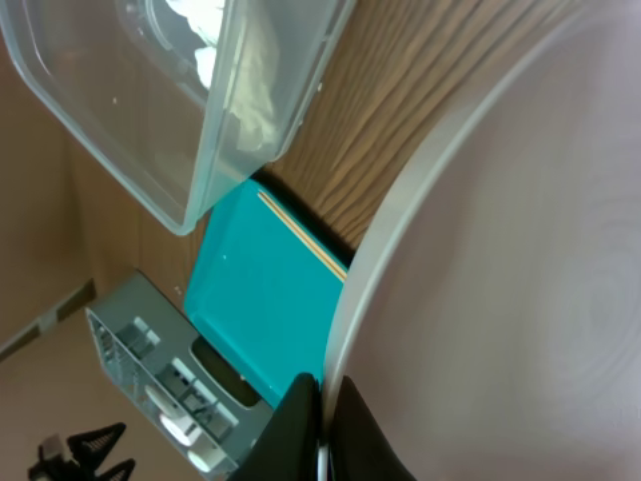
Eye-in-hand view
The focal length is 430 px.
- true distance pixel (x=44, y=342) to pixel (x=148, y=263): 68.0 centimeters
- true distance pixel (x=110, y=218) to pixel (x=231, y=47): 63.5 centimeters
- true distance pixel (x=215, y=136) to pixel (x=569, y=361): 17.3 centimeters
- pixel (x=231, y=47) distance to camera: 16.6 centimeters
